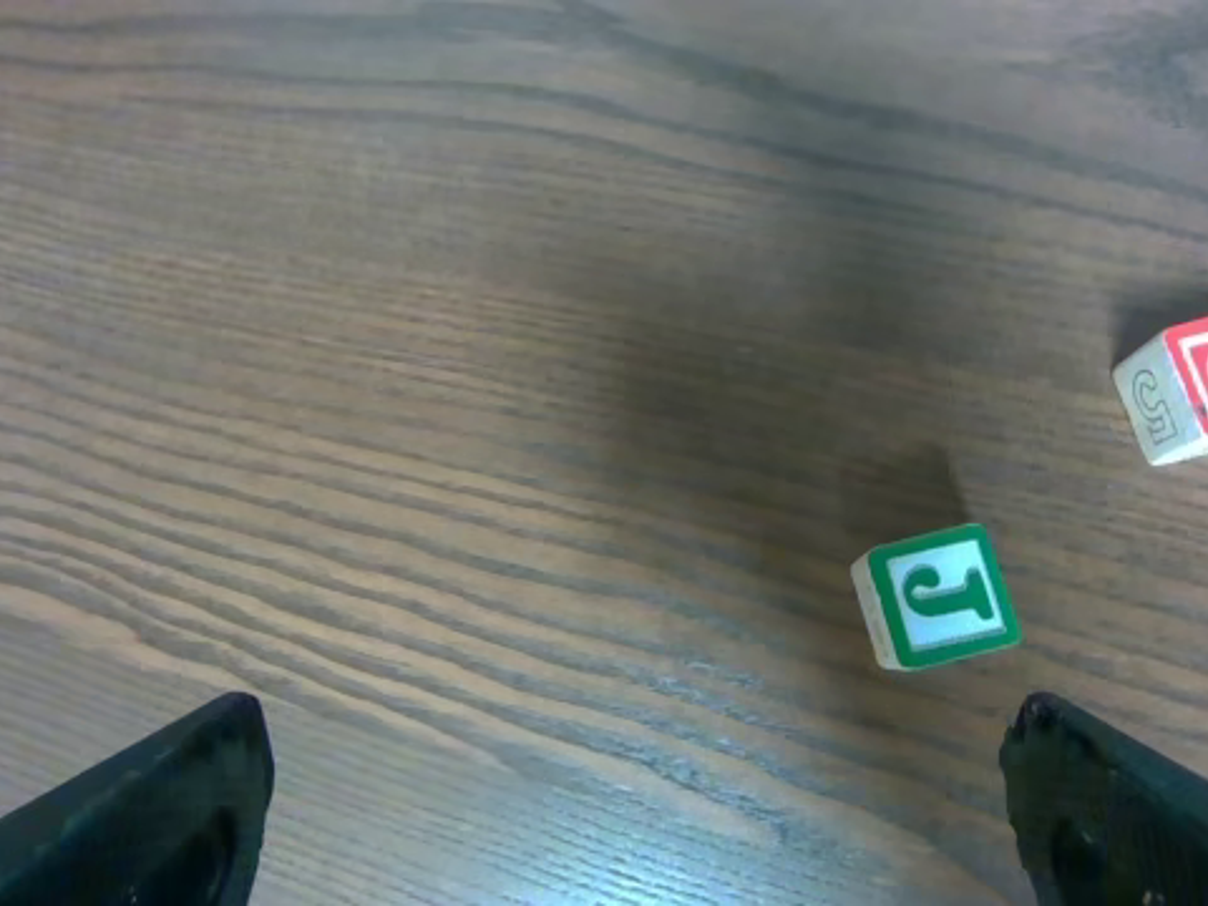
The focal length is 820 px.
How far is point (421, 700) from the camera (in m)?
0.24
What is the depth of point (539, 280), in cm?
26.2
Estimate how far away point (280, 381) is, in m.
0.27
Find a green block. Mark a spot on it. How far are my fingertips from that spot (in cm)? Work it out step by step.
Where the fingertips would meet: pixel (621, 743), depth ≈ 9.5 cm
Green block: pixel (929, 580), depth ≈ 19.7 cm
Forward = object depth − fingertip depth = 19.7 − 9.5 = 10.2 cm
Right of the fingertips ≈ 7.4 cm
Down from the fingertips ≈ -0.3 cm
Distance = √(forward² + right² + down²) = √(10.2² + 7.4² + (-0.3)²) = 12.6 cm
